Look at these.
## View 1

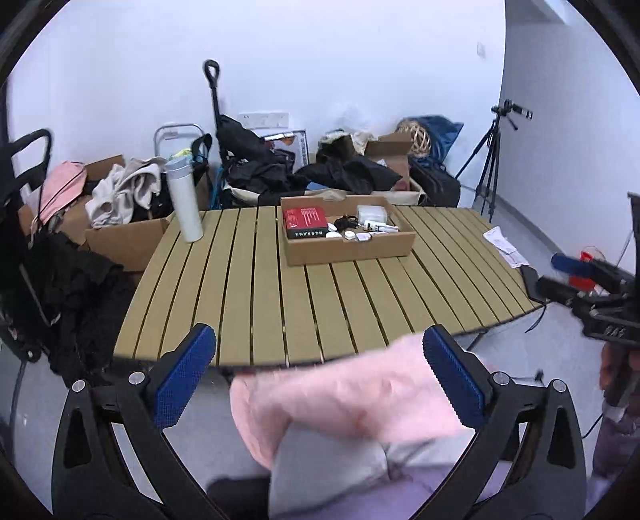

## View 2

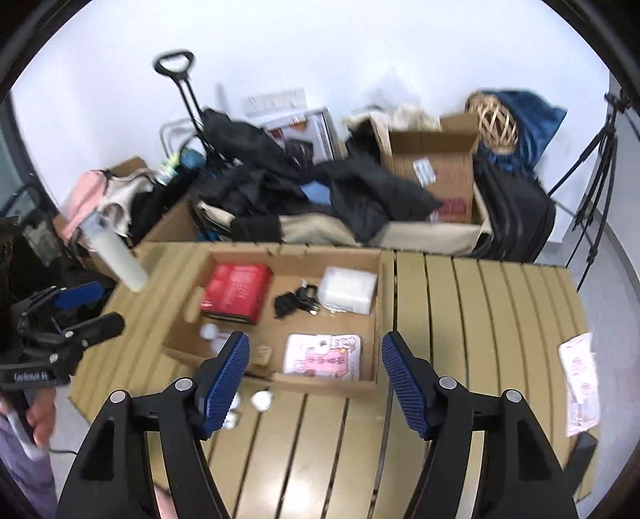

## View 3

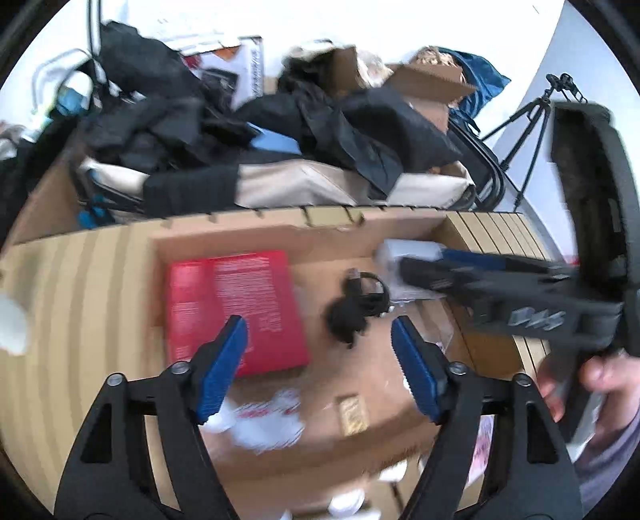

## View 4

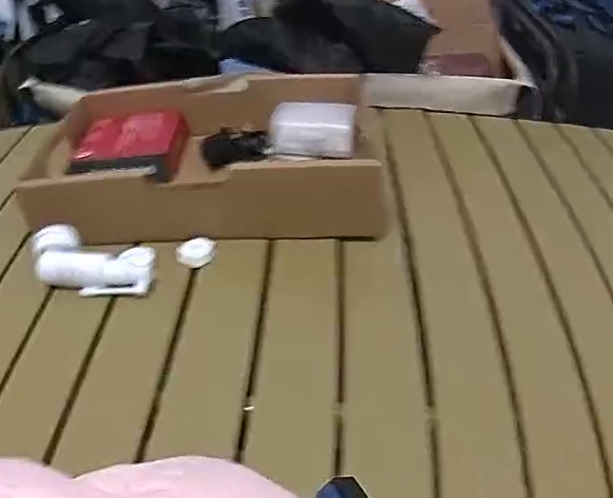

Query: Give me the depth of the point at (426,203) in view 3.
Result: From the lens, the point at (426,203) in view 3 is about 43 centimeters away.
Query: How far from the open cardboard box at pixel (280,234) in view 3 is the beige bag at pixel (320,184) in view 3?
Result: Measured point to point, the beige bag at pixel (320,184) in view 3 and the open cardboard box at pixel (280,234) in view 3 are 16 centimeters apart.
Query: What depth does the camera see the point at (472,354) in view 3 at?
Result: The picture puts the point at (472,354) in view 3 at a depth of 24 centimeters.
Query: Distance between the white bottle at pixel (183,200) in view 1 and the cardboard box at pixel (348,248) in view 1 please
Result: Measured in 3D, the distance from the white bottle at pixel (183,200) in view 1 to the cardboard box at pixel (348,248) in view 1 is 42 centimeters.
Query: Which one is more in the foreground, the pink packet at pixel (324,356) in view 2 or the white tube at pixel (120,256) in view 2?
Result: Of the white tube at pixel (120,256) in view 2 and the pink packet at pixel (324,356) in view 2, the one nearer the lens is the pink packet.
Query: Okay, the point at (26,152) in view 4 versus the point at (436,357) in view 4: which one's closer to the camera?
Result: Checking the point at (26,152) in view 4 against the point at (436,357) in view 4, the one with less depth is the point at (436,357) in view 4.
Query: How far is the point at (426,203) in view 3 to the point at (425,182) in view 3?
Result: The actual distance between the point at (426,203) in view 3 and the point at (425,182) in view 3 is close to 5 centimeters.
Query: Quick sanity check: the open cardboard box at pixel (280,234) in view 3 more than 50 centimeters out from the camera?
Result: No.
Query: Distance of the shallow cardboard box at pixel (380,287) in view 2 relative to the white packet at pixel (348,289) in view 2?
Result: The white packet at pixel (348,289) in view 2 and the shallow cardboard box at pixel (380,287) in view 2 sit about 5 centimeters from each other.
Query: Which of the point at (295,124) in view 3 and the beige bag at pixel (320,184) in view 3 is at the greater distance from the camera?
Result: Comparing the beige bag at pixel (320,184) in view 3 and the point at (295,124) in view 3, the more distant object is the point at (295,124) in view 3.
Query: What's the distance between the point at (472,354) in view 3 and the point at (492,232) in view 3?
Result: The segment joining the point at (472,354) in view 3 and the point at (492,232) in view 3 has a length of 29 centimeters.
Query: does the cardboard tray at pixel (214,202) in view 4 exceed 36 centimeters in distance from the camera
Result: Yes.
